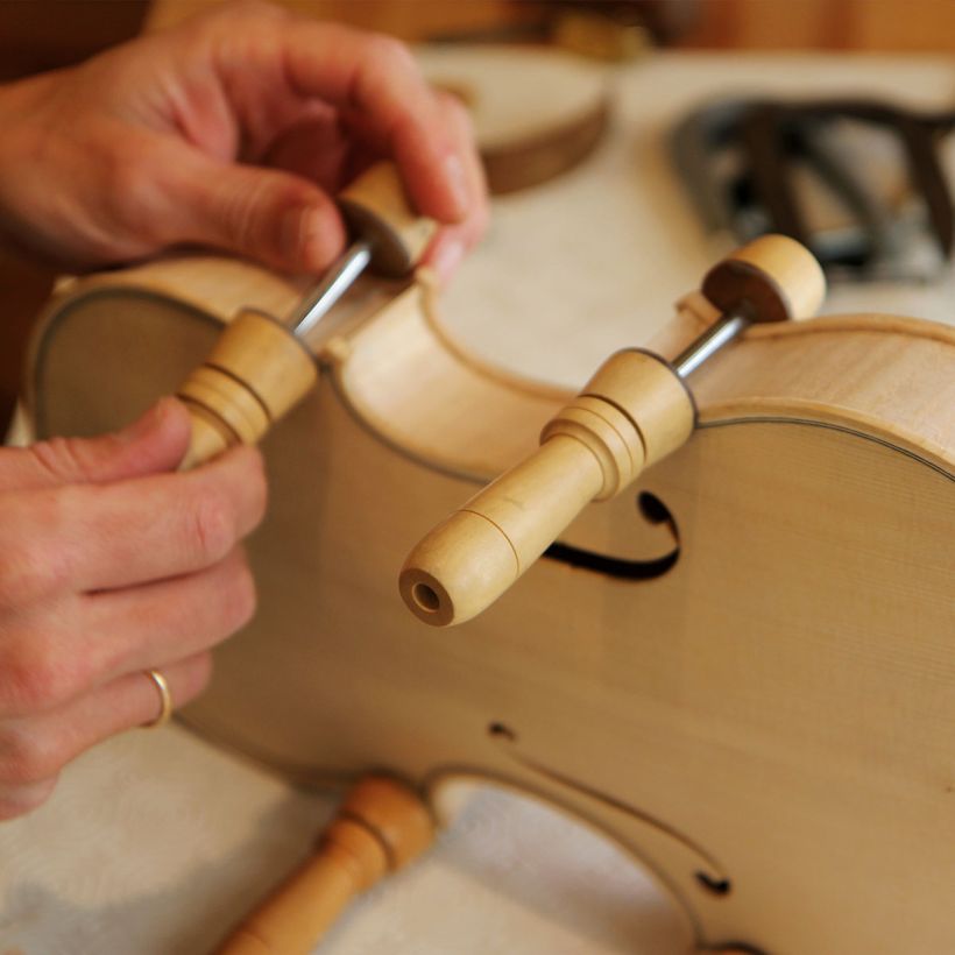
Question: I want to know how far the clamp metal rod at pixel 330,289 is from point 363,94. Tell me briefly.
Answer: Estimated: 6.3 cm.

Question: Q: distance between point 259,643 and the wooden clamp at pixel 594,445? Tell me briefly.
Answer: I get 14.0 cm.

Question: Estimate how far from the lens the clamp metal rod at pixel 330,289 is. Tell me briefly.
Answer: I'd say 42.4 cm.

Question: Given 60 cm, is the wooden clamp at pixel 594,445 nearer the camera than that? (yes/no)
Answer: yes

Question: Report the depth value at point 363,94. Tell me briefly.
Answer: 46.0 cm from the camera.

Question: How far does point 259,643 lie from the point of view of this shot? Tell me briefly.
Answer: That's 47.2 cm.

Question: At what distance from the camera does point 915,717 appear? Tell me briefly.
Answer: It's 37.6 cm away.

Question: Distance, point 915,717 to point 665,776? Tell me briefly.
Answer: Around 6.5 cm, point to point.

